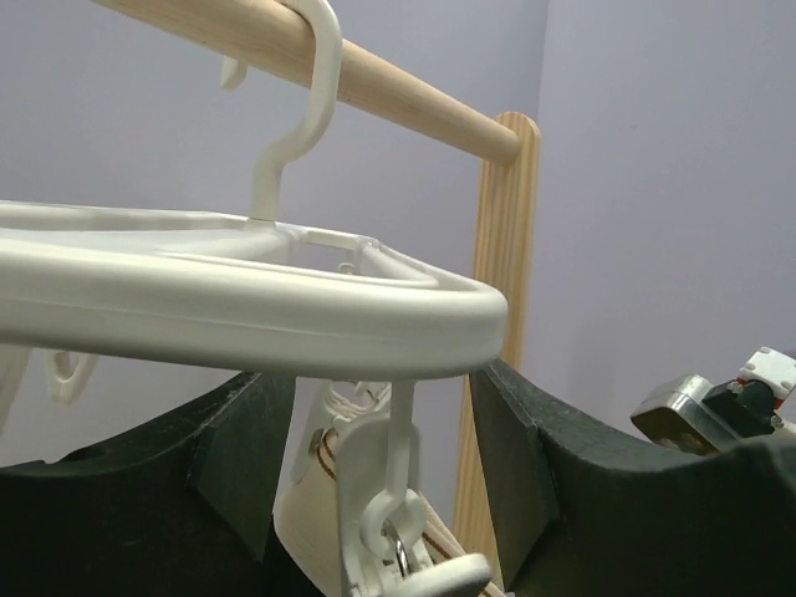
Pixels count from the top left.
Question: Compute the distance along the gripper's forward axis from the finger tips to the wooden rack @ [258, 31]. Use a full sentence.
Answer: In the gripper's forward direction, the gap from the tips to the wooden rack measures 126 mm.

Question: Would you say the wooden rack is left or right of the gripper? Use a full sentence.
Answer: From the hand's current position, the wooden rack is to the left.

